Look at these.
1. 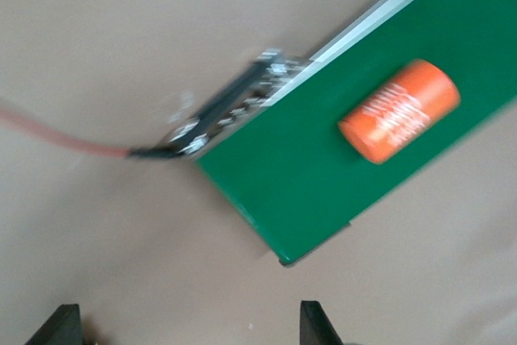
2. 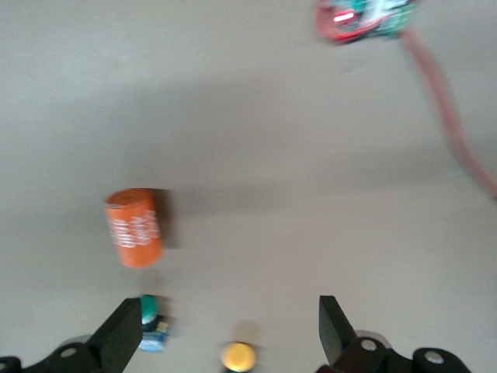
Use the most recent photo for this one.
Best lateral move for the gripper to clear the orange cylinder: right.
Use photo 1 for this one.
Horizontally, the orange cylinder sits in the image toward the right.
